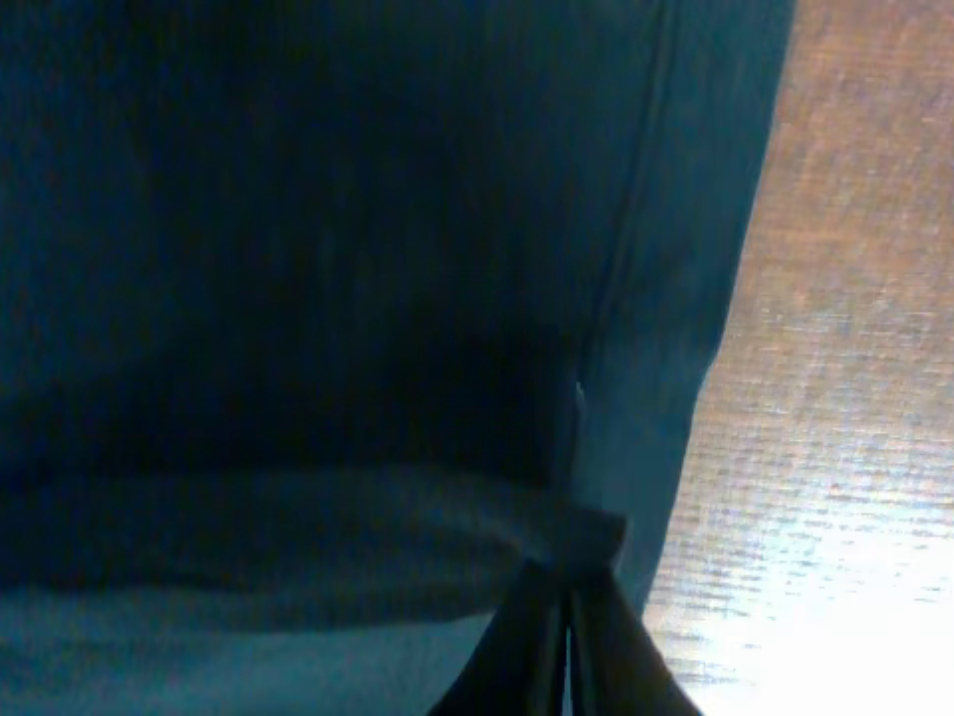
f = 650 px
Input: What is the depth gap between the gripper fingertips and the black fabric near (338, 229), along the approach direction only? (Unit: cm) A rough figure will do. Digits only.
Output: 5
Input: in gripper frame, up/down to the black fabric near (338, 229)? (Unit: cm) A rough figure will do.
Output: up: 4
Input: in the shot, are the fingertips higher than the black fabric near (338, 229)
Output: No
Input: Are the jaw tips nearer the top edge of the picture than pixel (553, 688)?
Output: Yes
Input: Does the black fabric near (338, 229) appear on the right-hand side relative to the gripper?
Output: No
